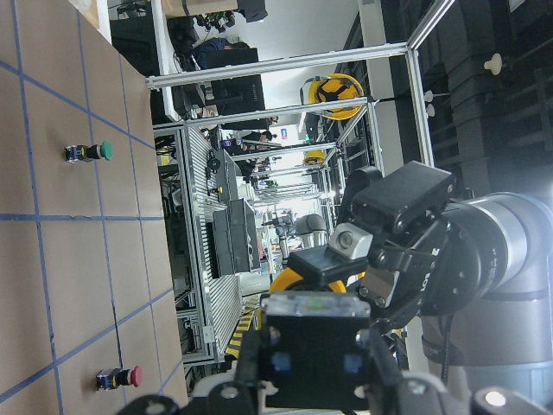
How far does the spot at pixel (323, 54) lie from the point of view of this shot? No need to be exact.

1343 mm

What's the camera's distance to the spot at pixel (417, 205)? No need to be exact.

200 mm

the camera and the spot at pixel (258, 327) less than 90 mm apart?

no

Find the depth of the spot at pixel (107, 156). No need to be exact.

790 mm

